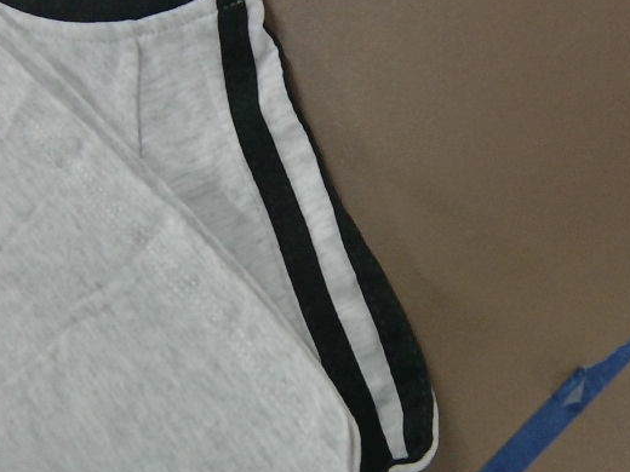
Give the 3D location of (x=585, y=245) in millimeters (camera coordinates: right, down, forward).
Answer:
(87, 3, 179)

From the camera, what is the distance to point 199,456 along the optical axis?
183 mm

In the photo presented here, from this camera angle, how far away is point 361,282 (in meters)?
0.185

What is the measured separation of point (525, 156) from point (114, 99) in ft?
0.471

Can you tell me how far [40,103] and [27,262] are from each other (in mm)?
58

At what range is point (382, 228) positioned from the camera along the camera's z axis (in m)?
0.187

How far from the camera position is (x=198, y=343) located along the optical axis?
0.189 m

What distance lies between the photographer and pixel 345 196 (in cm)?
18.9

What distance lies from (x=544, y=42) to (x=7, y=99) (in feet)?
0.626

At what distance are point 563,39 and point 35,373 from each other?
212 mm

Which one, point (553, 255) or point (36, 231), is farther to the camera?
point (36, 231)

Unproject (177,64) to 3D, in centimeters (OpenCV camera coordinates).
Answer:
(-4.9, -6.1, 20.0)

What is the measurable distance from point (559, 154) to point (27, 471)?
0.210 m

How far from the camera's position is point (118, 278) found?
7.68 inches

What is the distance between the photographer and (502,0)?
18.9cm

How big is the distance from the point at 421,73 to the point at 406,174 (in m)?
0.035

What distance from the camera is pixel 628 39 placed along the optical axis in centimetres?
18.3

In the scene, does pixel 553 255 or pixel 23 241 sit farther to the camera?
pixel 23 241

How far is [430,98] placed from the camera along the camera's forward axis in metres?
0.189

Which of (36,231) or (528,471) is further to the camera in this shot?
(36,231)

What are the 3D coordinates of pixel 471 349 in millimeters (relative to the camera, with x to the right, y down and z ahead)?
(51, 37, 181)
